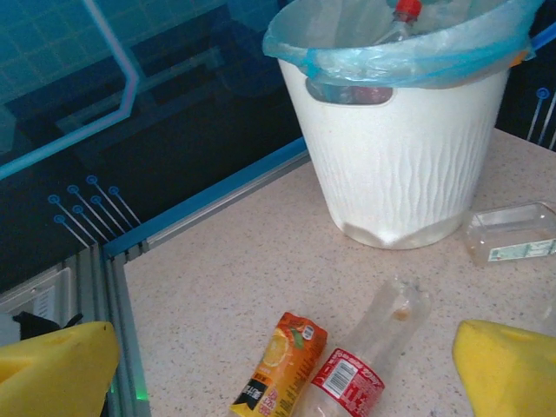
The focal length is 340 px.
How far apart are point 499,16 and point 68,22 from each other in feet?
1.755

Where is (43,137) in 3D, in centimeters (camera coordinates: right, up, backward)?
(-38.3, 12.0, -54.5)

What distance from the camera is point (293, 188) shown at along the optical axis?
0.640 m

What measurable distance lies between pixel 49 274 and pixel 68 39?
0.432m

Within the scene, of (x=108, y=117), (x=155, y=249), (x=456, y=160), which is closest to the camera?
(x=456, y=160)

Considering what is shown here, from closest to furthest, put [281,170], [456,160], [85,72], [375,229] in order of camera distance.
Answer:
1. [456,160]
2. [375,229]
3. [85,72]
4. [281,170]

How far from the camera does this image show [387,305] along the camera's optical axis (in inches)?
15.99

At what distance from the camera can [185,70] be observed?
0.587 meters

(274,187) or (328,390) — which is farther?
(274,187)

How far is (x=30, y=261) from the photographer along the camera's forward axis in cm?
64.8

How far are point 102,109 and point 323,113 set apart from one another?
40.3cm

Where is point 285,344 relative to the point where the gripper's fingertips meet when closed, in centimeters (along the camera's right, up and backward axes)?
(0.5, -11.0, -27.8)

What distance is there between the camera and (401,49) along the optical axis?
0.877ft

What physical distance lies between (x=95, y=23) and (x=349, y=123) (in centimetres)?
41.8

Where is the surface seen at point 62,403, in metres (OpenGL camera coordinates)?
(-0.046, -0.041, -0.071)

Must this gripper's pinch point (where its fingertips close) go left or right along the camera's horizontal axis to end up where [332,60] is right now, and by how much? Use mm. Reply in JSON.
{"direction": "right", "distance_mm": 44}

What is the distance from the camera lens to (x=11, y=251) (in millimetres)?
622

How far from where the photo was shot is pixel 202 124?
654mm

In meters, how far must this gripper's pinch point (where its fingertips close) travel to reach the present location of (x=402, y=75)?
0.256

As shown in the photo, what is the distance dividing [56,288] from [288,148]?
1.758 ft

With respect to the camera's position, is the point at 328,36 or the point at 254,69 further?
the point at 254,69

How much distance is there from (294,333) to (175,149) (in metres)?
0.437

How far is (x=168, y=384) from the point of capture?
0.438 m

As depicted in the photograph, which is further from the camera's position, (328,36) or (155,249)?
(155,249)

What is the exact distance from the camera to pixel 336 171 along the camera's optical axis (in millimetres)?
417

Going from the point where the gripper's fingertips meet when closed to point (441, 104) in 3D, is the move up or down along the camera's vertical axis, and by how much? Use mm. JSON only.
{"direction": "up", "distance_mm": 132}

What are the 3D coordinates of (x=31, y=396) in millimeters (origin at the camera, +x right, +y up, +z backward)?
(-46, -34, -63)
